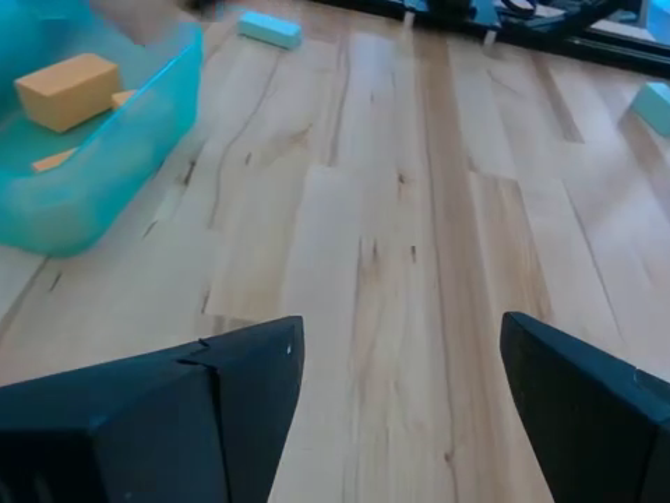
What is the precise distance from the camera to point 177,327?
0.244 metres

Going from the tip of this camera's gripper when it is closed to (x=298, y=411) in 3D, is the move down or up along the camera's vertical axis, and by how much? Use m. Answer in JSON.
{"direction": "down", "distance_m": 0.058}

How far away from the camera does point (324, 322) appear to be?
0.849 ft

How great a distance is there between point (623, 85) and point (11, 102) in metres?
0.644

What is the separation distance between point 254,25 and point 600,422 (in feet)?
1.615

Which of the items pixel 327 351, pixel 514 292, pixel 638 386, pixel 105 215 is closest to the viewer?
pixel 638 386

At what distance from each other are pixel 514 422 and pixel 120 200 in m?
0.262

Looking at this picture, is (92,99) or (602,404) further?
(92,99)

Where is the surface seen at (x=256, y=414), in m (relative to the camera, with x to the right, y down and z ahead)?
(-0.013, 0.027, 0.074)

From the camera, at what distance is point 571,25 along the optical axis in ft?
1.855

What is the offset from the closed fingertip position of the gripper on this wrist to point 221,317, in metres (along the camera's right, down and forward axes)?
(-0.079, 0.016, 0.144)

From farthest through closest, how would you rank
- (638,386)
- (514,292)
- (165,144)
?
(165,144), (514,292), (638,386)

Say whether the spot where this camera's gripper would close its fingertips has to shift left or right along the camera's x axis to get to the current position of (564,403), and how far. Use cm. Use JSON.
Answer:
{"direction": "right", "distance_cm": 2.3}

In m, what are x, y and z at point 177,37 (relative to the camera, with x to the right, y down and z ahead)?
(-0.111, -0.152, 0.327)

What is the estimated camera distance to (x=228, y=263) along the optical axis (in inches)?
10.91

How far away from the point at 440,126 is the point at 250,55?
0.657 feet

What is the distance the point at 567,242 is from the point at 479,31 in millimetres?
357

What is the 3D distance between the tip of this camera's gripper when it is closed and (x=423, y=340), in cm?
15.8

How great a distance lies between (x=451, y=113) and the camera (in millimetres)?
436

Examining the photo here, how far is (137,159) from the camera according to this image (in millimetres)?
287

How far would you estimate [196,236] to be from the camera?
287mm

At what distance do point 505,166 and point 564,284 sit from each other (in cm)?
13.0

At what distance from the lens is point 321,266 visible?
11.25 inches

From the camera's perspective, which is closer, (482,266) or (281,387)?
(281,387)

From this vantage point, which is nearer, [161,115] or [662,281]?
[161,115]

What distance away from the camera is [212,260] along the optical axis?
0.277 metres

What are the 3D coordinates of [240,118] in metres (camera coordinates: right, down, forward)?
(-0.077, -0.110, 0.379)
